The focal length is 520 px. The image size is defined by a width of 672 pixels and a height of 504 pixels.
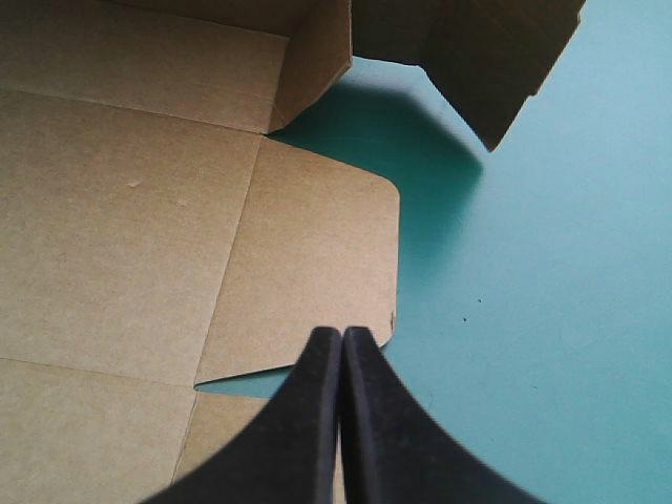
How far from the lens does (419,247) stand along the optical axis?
0.32 meters

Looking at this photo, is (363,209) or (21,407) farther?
(363,209)

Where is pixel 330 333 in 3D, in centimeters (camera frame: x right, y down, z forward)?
(-0.1, 2.3, 11.4)

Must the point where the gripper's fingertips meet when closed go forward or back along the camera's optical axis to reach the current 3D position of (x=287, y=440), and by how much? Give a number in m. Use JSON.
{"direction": "back", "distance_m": 0.048}

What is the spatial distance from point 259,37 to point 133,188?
169 mm

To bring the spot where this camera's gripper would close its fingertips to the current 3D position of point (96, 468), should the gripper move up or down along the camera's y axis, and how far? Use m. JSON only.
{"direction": "down", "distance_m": 0.070}

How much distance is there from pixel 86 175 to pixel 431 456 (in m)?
0.29

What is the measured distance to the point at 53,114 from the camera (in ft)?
1.09

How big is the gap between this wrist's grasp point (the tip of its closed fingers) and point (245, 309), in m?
0.16

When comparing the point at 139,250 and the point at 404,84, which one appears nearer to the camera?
the point at 139,250

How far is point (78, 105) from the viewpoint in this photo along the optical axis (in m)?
0.34

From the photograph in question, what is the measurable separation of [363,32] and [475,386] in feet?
0.84

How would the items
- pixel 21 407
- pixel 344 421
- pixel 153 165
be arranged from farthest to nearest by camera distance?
pixel 153 165
pixel 21 407
pixel 344 421

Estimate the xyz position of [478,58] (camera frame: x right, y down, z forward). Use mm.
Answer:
(93, -110, 340)

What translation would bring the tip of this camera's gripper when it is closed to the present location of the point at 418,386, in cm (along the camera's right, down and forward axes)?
(4.1, 4.9, 14.2)

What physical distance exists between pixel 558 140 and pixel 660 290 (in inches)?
5.27

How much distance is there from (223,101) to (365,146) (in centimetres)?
10.4

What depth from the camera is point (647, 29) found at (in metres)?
0.53

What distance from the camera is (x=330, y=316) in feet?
0.91

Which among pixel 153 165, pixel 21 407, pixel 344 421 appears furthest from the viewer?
pixel 153 165

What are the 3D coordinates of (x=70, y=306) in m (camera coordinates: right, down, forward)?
(-0.131, 0.039, 0.261)

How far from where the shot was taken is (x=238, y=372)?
0.25m

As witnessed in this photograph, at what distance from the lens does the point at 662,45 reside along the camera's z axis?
0.51m

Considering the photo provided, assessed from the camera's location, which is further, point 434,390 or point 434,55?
point 434,55

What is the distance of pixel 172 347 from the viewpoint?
0.26 m

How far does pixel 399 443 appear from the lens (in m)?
0.07

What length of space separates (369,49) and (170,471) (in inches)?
12.17
